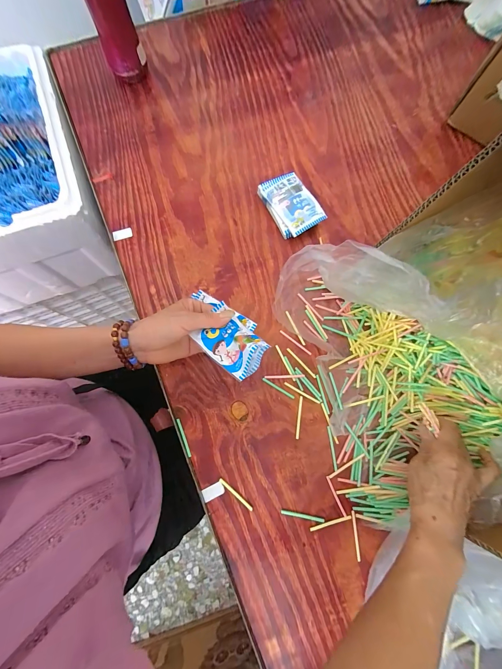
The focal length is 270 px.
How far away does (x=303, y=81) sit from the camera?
0.551 meters

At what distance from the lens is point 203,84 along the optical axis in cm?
51.6

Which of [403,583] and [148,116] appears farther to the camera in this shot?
[148,116]

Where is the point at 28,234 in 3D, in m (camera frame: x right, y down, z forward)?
(-0.372, -0.167, 0.447)

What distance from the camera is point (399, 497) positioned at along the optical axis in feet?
1.246

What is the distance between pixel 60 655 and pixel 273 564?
11.40 inches

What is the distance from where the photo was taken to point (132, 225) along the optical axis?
1.512 ft

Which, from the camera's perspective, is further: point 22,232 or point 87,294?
point 87,294

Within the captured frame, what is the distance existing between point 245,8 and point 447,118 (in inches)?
18.55

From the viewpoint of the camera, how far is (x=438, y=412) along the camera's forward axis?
39.3 centimetres

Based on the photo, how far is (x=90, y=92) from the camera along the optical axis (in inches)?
20.53

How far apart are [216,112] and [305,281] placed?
1.248 ft

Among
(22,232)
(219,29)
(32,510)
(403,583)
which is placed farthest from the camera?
(219,29)

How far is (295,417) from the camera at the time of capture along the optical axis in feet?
1.334

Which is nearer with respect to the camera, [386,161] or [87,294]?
[386,161]

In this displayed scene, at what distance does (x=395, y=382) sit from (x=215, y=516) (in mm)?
330

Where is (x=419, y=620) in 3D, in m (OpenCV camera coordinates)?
(0.148, 0.252, 0.235)

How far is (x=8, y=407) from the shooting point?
218 millimetres

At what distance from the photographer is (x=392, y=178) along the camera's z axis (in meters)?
0.501

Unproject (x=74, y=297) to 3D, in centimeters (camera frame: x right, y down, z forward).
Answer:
(-50.8, -10.8, 76.9)

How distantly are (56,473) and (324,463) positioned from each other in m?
0.329

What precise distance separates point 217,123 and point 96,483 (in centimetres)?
60.2

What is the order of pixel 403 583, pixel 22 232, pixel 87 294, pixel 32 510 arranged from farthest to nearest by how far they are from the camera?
pixel 87 294
pixel 22 232
pixel 403 583
pixel 32 510
